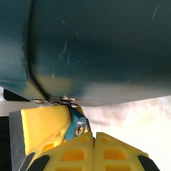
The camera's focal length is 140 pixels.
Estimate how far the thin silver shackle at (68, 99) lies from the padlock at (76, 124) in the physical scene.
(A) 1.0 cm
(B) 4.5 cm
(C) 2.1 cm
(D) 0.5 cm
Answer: C
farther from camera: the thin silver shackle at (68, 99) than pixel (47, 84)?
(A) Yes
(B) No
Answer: A
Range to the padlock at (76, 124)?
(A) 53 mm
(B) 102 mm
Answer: B
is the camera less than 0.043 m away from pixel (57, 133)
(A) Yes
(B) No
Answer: B
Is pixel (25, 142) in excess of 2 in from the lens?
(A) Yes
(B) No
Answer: A
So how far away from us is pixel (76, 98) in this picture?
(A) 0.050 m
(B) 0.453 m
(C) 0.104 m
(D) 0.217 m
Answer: C
